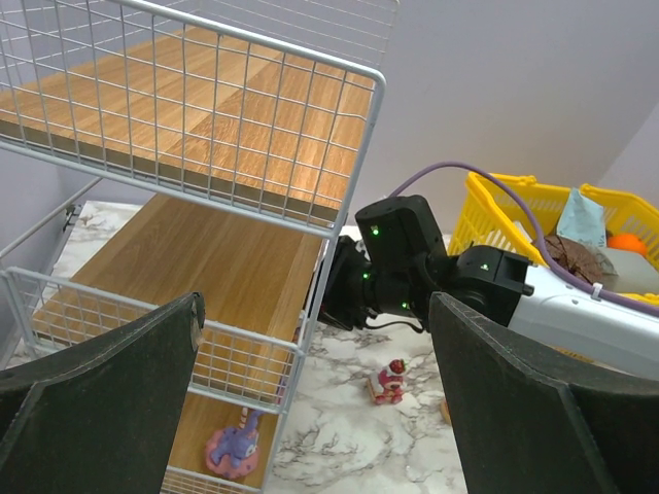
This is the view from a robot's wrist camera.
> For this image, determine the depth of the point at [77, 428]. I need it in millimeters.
78 mm
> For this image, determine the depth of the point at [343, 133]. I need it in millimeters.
270 mm
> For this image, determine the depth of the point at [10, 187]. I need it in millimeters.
597 mm
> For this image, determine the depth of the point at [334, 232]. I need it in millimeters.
197 mm
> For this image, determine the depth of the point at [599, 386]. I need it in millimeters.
64 mm
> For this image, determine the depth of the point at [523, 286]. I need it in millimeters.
350 mm
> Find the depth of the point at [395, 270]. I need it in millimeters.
405 mm
